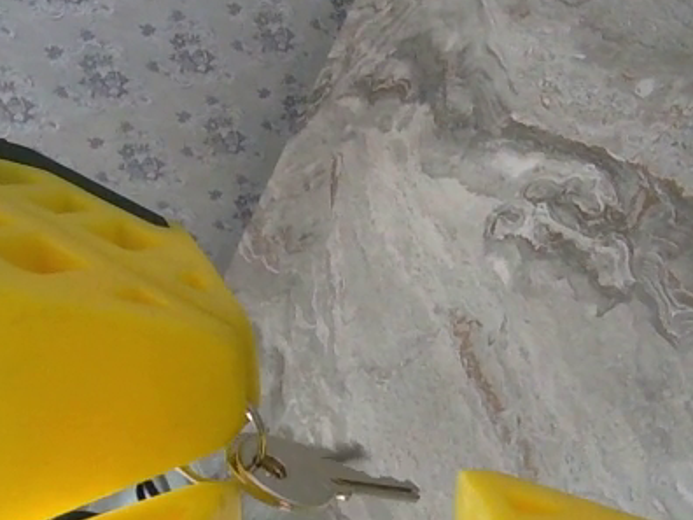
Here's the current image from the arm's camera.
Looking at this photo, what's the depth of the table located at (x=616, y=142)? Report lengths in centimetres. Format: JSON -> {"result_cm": 33.8}
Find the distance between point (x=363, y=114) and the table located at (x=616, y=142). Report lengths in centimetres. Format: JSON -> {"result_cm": 24.6}
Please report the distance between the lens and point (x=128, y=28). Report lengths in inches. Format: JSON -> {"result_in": 24.5}
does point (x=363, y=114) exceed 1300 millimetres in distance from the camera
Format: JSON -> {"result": false}
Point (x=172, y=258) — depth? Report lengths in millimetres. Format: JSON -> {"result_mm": 100}
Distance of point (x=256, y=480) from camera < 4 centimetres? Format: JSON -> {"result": false}
